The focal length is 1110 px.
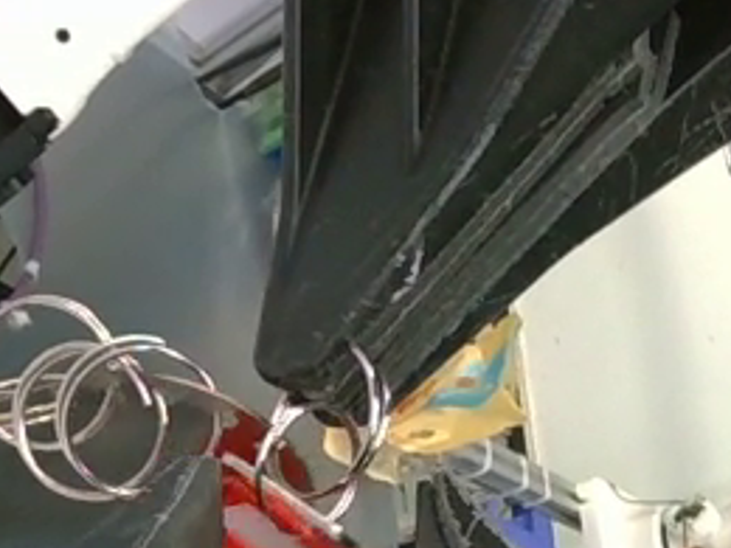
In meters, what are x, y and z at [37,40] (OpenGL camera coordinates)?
(-0.141, 0.100, -0.482)

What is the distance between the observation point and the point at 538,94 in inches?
5.68

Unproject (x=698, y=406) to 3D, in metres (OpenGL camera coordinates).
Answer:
(0.706, -0.283, -2.336)

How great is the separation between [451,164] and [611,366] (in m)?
2.437

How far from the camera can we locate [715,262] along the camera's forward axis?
247.6 centimetres

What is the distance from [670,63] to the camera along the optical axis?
149mm

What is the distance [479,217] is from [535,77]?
0.020 metres

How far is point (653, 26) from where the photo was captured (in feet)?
0.473

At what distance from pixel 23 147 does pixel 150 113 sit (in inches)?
12.92

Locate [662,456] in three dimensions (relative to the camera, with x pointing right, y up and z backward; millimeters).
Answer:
(630, -391, -2334)

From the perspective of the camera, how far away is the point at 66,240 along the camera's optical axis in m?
0.701

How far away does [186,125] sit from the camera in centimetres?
84.6

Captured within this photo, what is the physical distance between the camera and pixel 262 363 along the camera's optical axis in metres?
0.157

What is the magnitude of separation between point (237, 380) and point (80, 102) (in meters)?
0.316

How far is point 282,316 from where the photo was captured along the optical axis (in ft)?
0.502

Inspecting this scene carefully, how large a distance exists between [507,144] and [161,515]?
66 mm

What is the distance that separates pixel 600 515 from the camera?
1.041m
